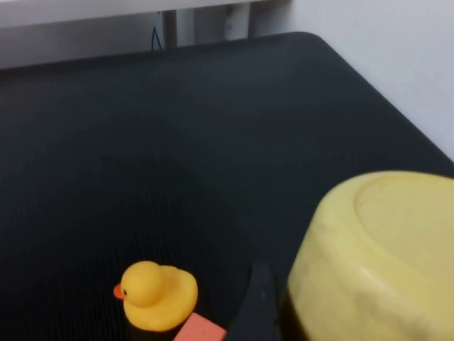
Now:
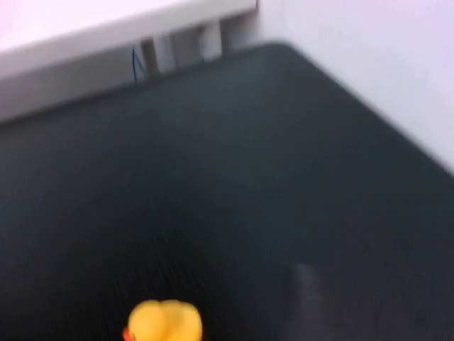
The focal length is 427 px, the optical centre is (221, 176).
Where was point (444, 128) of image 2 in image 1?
out of view
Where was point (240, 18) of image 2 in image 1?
[271, 6]
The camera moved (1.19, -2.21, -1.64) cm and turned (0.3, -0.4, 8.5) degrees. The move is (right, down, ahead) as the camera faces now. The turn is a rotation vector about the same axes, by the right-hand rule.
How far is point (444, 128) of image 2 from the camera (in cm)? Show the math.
Same point in image 1: out of view, so can't triangulate
Estimated depth ≈ 43.0 cm
